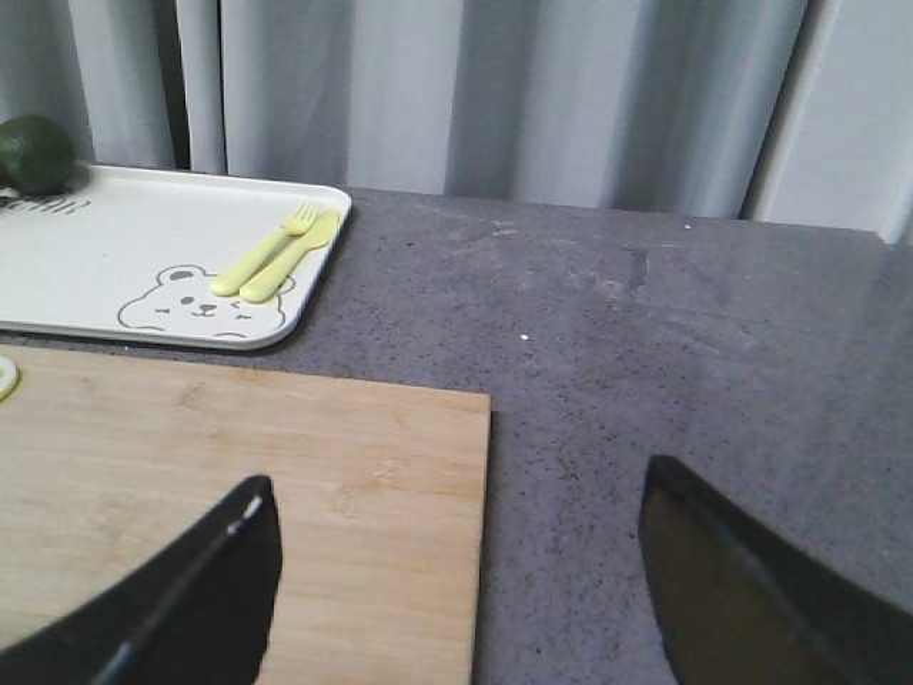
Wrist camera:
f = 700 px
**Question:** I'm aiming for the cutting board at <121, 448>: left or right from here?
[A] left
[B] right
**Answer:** A

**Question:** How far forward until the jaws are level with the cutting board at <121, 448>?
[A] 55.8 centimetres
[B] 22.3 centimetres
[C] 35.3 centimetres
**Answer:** B

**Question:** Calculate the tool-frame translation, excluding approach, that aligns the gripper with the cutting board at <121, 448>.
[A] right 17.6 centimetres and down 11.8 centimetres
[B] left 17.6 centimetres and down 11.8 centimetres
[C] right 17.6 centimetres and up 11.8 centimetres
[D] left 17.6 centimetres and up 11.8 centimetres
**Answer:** B

